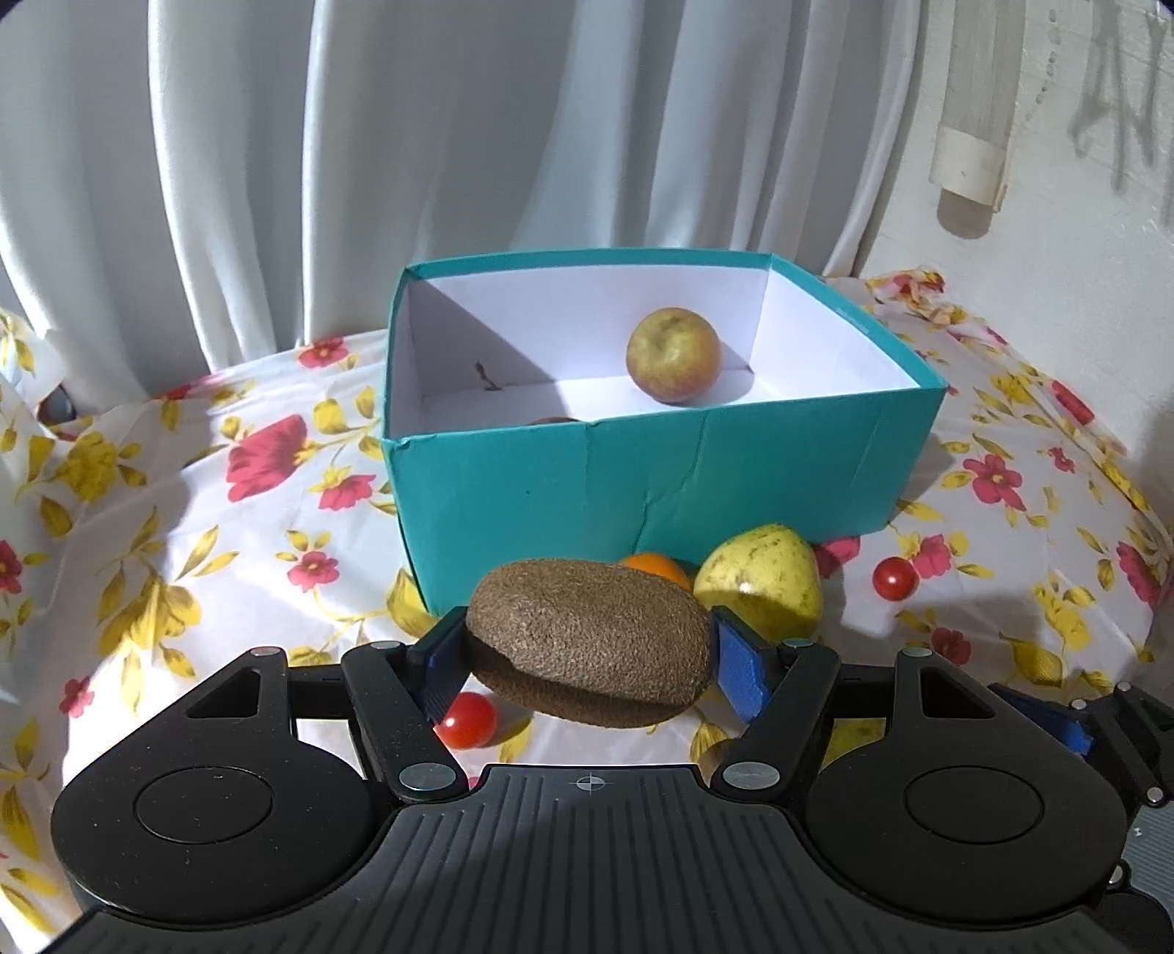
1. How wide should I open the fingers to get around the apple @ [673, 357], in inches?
2.8 in
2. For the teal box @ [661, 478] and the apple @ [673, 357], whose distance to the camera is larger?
The apple
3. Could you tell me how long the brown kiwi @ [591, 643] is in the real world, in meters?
0.061 m
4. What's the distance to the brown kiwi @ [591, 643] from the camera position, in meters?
0.121 m
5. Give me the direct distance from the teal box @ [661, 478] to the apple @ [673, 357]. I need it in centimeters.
16.7 cm
